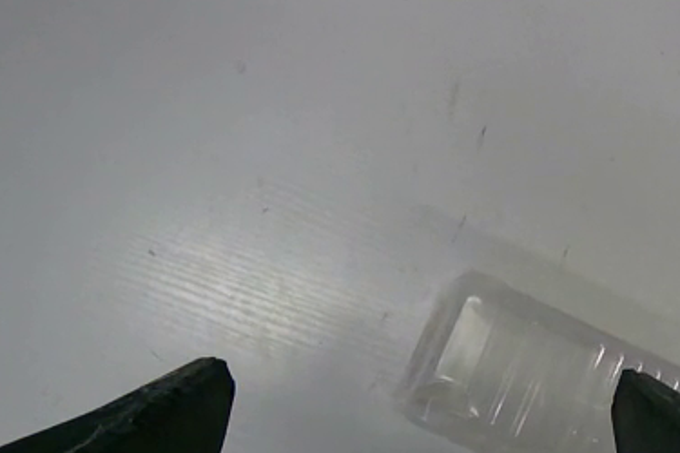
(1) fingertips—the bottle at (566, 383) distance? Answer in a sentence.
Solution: The gap between the jaw tips and the bottle at (566, 383) is about 0.276m.
